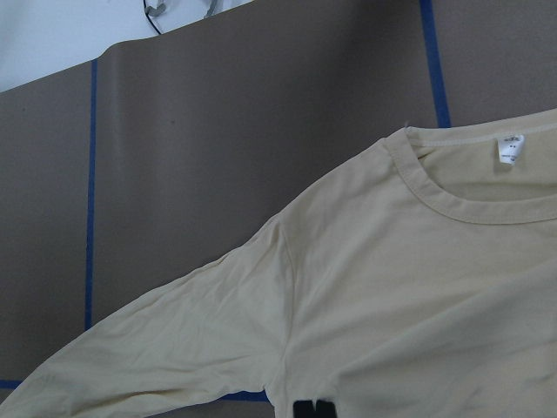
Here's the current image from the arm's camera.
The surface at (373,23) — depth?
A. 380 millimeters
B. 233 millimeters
A.
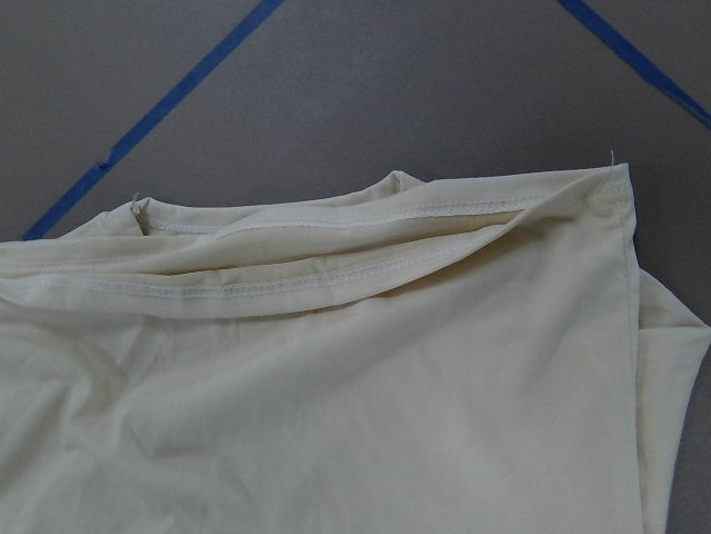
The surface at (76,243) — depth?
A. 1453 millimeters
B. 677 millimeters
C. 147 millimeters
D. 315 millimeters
D.
